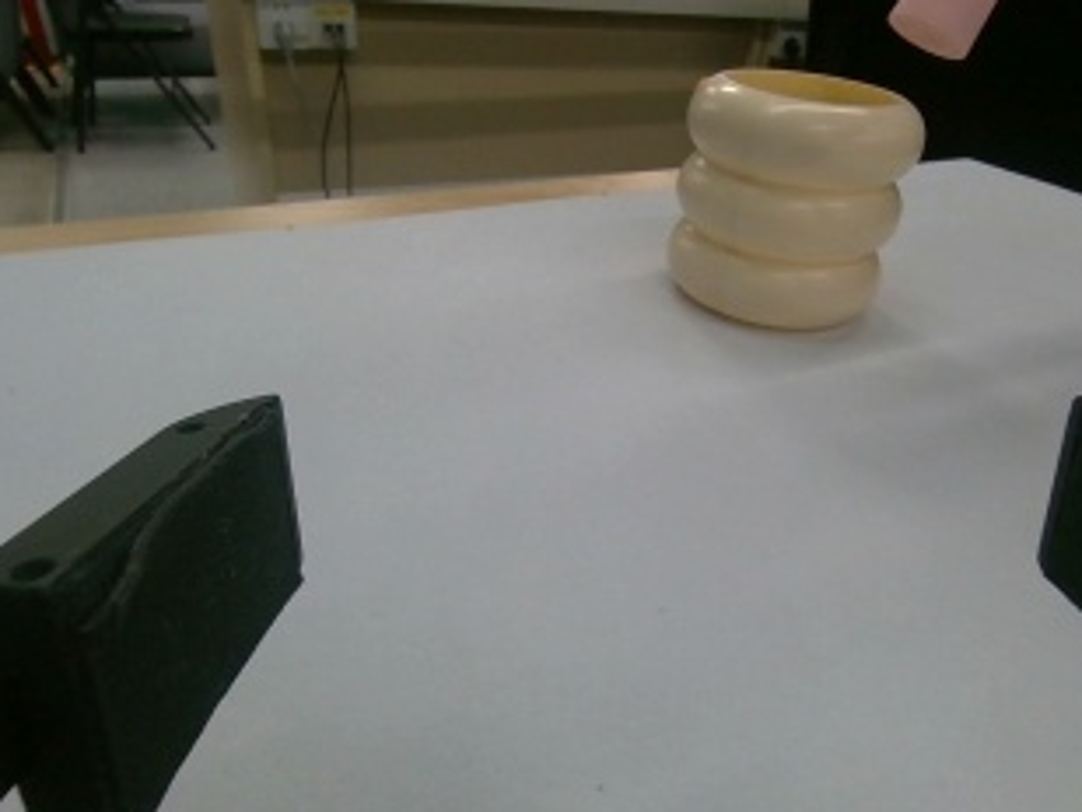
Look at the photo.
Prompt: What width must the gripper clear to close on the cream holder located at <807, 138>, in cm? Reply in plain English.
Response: From the image, the width of the cream holder located at <807, 138> is estimated at 9.7cm.

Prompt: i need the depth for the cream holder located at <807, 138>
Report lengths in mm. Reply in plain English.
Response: The cream holder located at <807, 138> has a depth from the camera of 302mm.

